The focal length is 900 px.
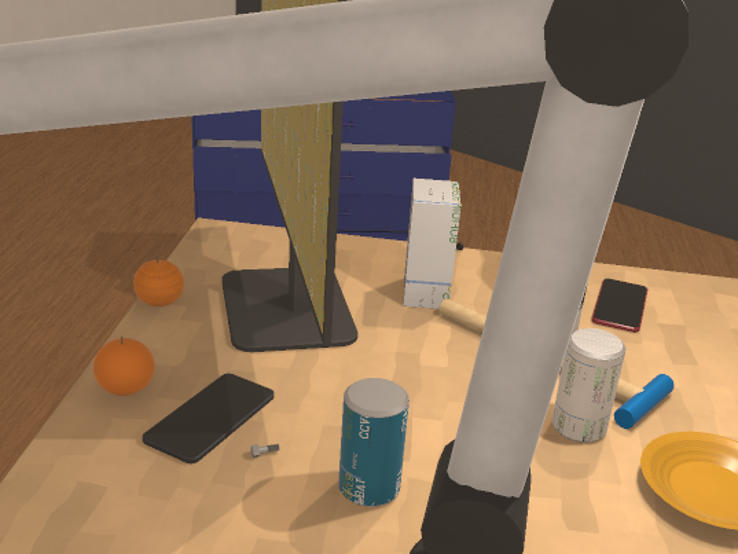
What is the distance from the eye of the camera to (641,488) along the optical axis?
0.99 m

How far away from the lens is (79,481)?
0.94m

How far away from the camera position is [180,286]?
1.26 m

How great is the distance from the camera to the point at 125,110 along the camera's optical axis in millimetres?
662

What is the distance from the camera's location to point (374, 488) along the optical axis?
0.92 metres

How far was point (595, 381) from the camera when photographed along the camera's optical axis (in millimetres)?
1010

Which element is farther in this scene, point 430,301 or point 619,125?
point 430,301

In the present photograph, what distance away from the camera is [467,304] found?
4.382 feet

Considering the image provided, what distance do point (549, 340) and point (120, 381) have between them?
57.2cm

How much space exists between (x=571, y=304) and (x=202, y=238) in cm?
92.4

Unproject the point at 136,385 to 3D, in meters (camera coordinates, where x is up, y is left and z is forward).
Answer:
(-0.127, 0.270, 1.060)

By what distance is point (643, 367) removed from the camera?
1209mm

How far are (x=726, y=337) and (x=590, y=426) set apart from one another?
1.234ft

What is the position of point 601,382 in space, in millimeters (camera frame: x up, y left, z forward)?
(-119, -262, 1011)

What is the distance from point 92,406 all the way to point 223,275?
34.2cm

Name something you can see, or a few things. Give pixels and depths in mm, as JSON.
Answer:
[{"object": "box", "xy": [432, 242], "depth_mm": 1269}, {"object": "monitor", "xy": [303, 204], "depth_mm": 1066}, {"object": "can", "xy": [373, 441], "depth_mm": 892}]
